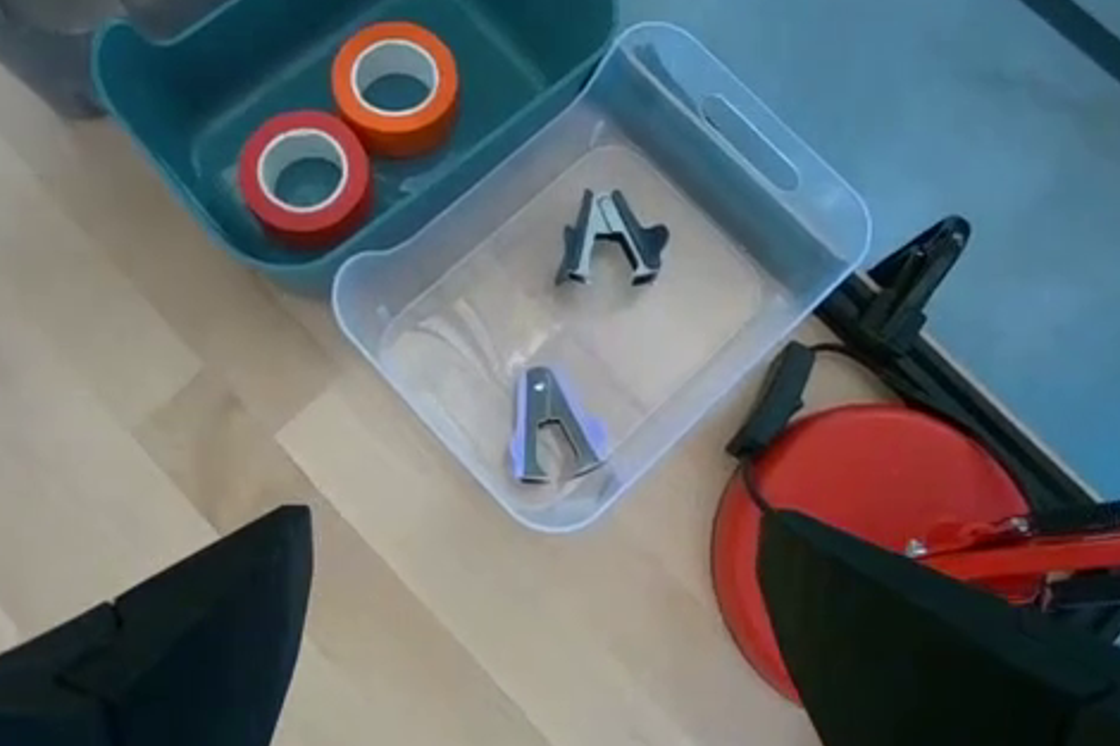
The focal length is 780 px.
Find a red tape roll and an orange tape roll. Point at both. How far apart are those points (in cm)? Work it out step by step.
Red tape roll: pixel (301, 137), depth ~ 37.0 cm
Orange tape roll: pixel (392, 51), depth ~ 38.2 cm
Offset across the image ~ 6.3 cm
Depth offset = 38.2 - 37.0 = 1.2 cm
Straight-line distance = sqrt(offset across the image**2 + depth offset**2) = sqrt(6.3**2 + 1.2**2) = 6.4 cm
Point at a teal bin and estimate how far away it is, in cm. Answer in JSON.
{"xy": [196, 86], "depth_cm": 36.3}
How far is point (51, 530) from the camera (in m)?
0.356
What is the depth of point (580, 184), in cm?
39.6
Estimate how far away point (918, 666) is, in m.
0.074
